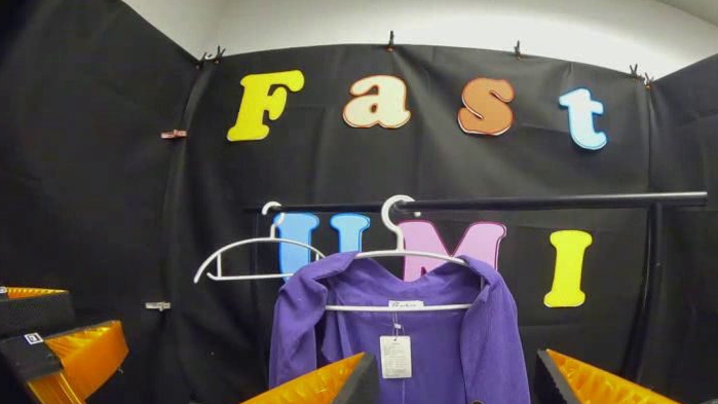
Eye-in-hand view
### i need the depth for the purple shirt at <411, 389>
19.4 in

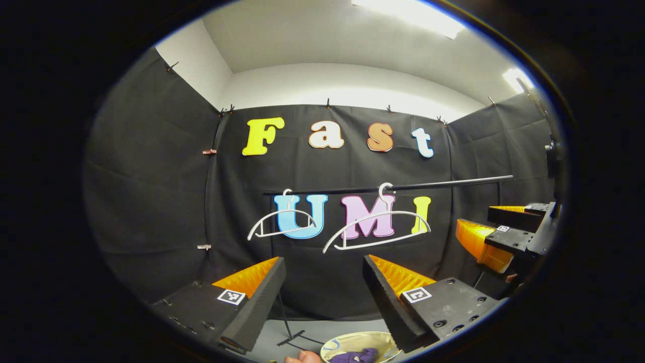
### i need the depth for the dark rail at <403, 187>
16.3 in

